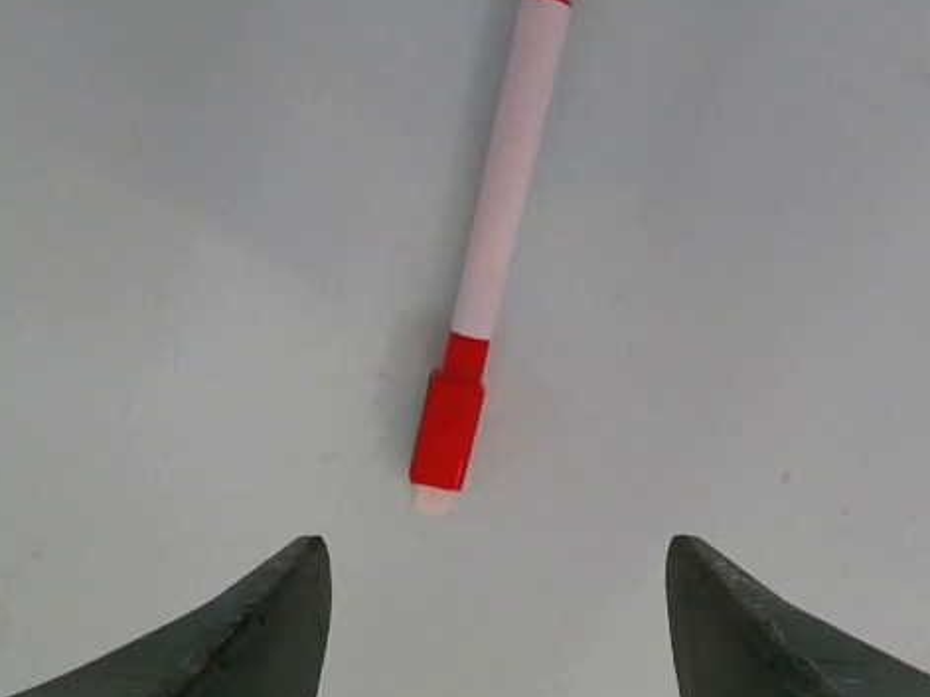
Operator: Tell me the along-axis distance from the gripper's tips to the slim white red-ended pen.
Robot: 2.5 inches.
